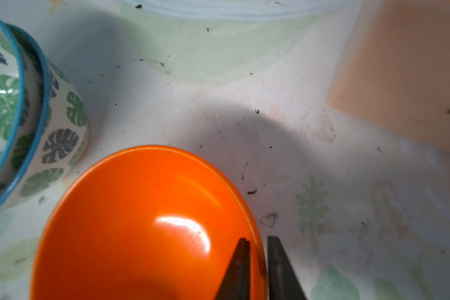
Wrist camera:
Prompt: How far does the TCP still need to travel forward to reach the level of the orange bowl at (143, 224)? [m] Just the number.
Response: 0.019

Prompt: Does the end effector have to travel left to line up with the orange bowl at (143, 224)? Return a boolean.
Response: true

